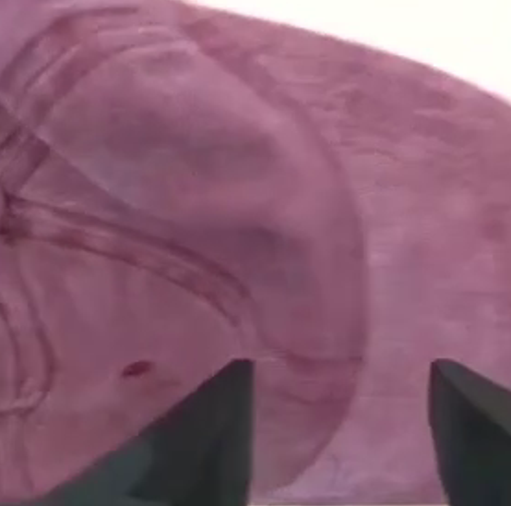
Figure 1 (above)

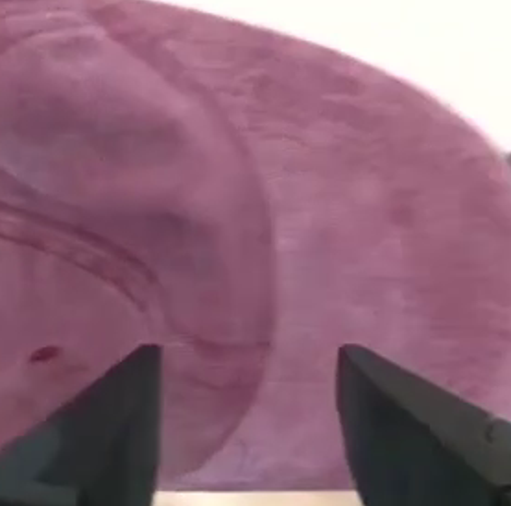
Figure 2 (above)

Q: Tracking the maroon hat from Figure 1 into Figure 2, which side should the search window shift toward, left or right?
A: left
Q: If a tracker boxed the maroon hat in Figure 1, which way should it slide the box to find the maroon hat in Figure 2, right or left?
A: left
